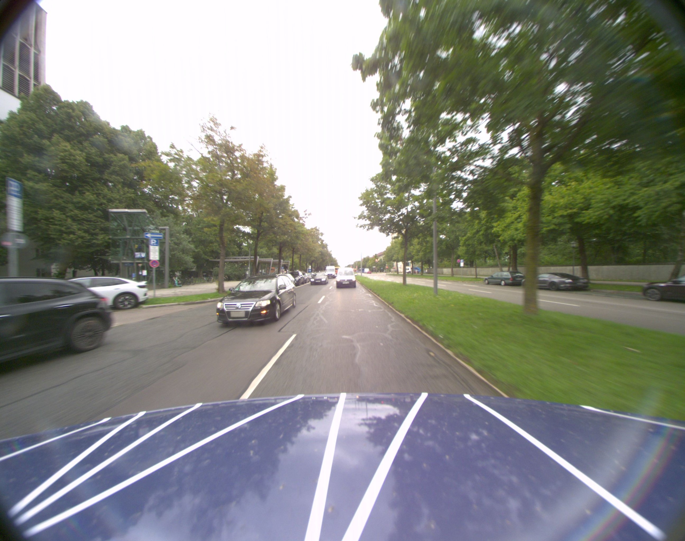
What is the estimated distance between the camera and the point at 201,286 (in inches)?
1024

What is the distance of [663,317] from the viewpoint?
8.25 meters

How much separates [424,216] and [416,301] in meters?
5.87

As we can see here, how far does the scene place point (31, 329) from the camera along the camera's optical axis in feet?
13.8

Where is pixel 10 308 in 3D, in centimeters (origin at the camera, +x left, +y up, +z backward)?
(568, -60, -410)

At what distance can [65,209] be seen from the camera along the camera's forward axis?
21.5 metres

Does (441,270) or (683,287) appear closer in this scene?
(683,287)

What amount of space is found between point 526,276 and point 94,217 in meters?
32.8

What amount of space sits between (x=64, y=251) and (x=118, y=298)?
20.0m

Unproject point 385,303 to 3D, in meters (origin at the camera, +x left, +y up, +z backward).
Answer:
(-1.90, -1.36, -10.93)

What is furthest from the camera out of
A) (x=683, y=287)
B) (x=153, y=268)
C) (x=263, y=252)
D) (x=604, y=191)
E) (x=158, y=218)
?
(x=263, y=252)

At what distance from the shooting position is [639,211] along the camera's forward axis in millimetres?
13756

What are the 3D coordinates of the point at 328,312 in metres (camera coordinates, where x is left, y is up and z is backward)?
(0.61, -1.58, -9.80)

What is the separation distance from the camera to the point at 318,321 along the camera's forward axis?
7927 millimetres

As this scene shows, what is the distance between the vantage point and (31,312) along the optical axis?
4276mm

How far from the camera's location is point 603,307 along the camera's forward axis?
34.2 ft

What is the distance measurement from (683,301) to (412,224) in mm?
13026

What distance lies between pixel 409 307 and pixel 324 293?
31.4 ft

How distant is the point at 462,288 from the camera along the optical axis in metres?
21.1

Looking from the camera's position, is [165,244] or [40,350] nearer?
[40,350]

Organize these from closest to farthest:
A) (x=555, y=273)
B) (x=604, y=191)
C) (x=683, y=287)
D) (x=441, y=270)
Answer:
1. (x=683, y=287)
2. (x=604, y=191)
3. (x=555, y=273)
4. (x=441, y=270)

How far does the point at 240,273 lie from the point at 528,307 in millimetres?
38112

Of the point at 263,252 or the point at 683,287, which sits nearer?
the point at 683,287
